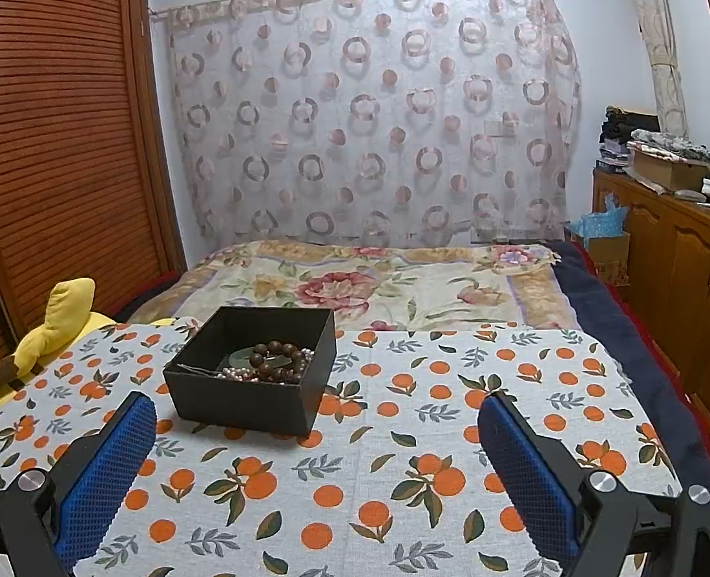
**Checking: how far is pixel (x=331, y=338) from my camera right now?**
Depth: 39.2 centimetres.

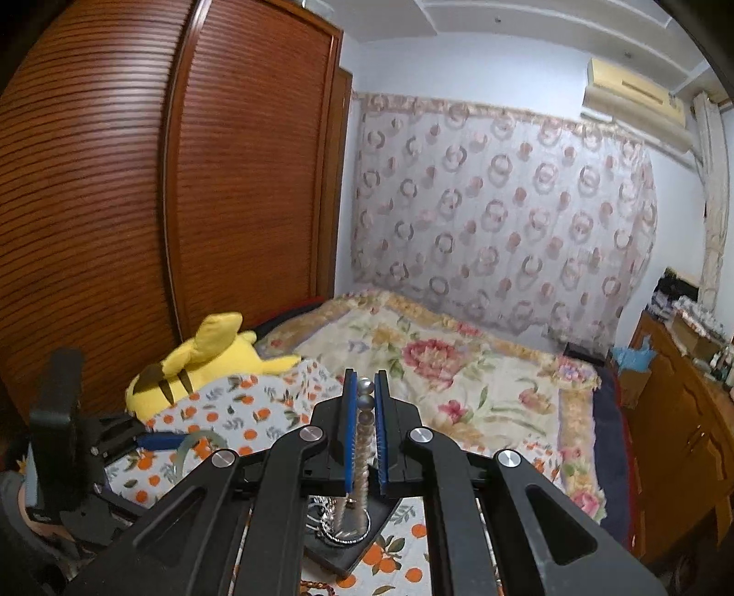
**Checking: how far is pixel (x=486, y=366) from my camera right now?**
Depth: 106.4 centimetres.

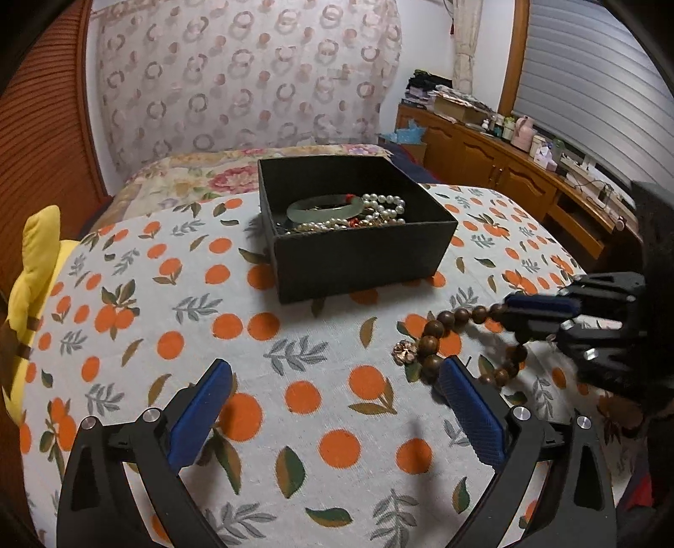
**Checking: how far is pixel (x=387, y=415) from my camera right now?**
Depth: 12.9 centimetres.

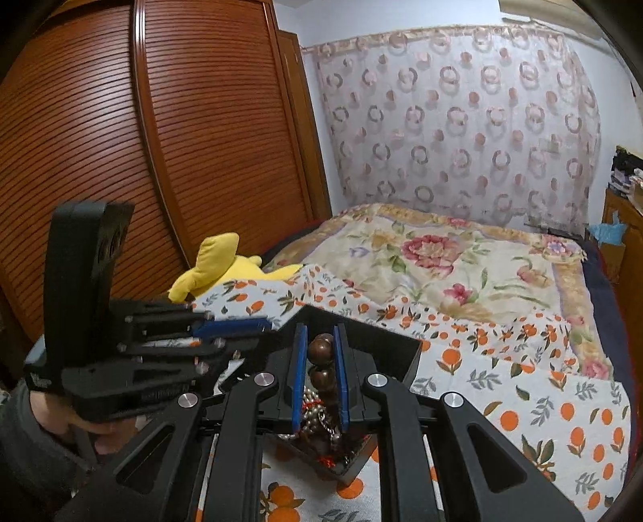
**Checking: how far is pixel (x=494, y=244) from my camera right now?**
Depth: 88.7 centimetres.

